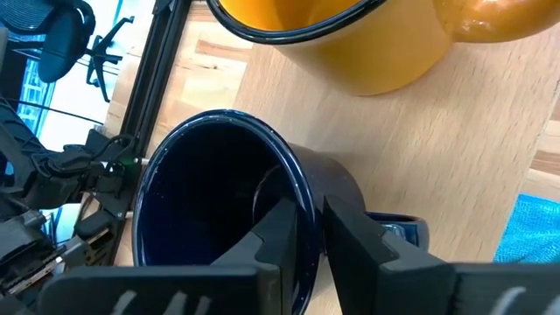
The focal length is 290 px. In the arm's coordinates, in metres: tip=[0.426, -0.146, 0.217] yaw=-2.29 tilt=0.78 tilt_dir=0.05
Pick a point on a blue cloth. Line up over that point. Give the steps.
Blue cloth: at (529, 244)
Spot straight below the gripper: (374, 206)
Offset right in the image ≈ 0.084 m
Offset up in the image ≈ -0.030 m
Image right, in the arm's axes = (cos(yaw), sin(yaw)) = (cos(-2.29), sin(-2.29)) = (-0.659, -0.752)
Image up, in the arm's axes = (-sin(yaw), cos(yaw)) = (0.752, -0.659)
Move = offset right × image right + offset up × image up = 0.084 × (-0.659, -0.752) + (-0.030) × (0.752, -0.659) = (-0.078, -0.043) m
Goal = tip + move = (0.426, -0.146) + (-0.078, -0.043) = (0.348, -0.189) m
Distance to move = √((-0.078)² + (-0.043)²) = 0.089 m
Lined up before moving (within 0.02 m)? 0.089 ≥ 0.02, so no
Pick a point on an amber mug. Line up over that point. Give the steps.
Amber mug: at (368, 44)
Spot straight below the gripper: (374, 206)
Offset right in the image ≈ 0.023 m, after correcting for the viewing angle (in raw pixels, the point is left of the landing spot)
Offset up in the image ≈ 0.063 m
Image right, in the arm's axes = (cos(yaw), sin(yaw)) = (cos(-2.29), sin(-2.29)) = (-0.659, -0.752)
Image up, in the arm's axes = (-sin(yaw), cos(yaw)) = (0.752, -0.659)
Move = offset right × image right + offset up × image up = 0.023 × (-0.659, -0.752) + 0.063 × (0.752, -0.659) = (0.032, -0.059) m
Goal = tip + move = (0.426, -0.146) + (0.032, -0.059) = (0.458, -0.205) m
Distance to move = √(0.032² + (-0.059)²) = 0.067 m
Lined up before moving (within 0.02 m)? 0.067 ≥ 0.02, so no
